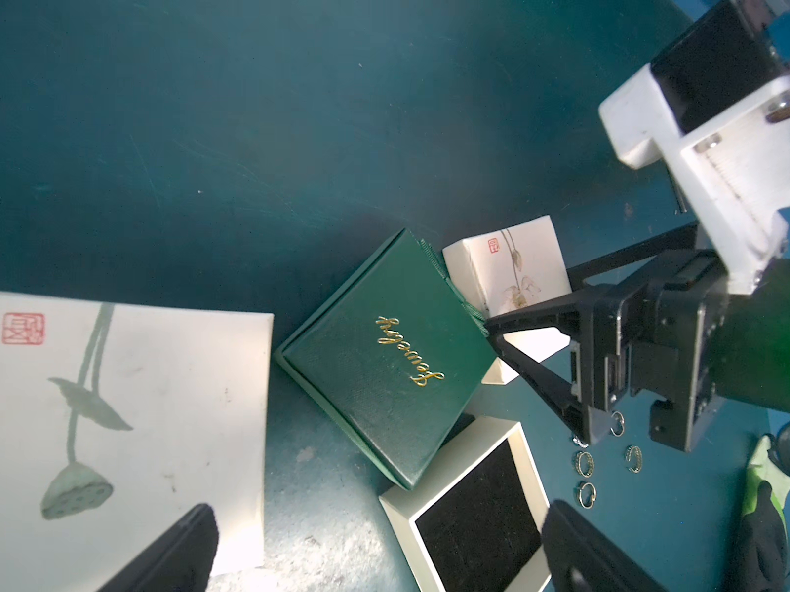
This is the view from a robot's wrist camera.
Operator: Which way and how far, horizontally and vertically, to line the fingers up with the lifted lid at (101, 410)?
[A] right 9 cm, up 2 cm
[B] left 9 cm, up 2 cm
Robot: [B]
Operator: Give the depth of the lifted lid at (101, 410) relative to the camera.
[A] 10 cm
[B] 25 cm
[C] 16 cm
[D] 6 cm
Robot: [A]
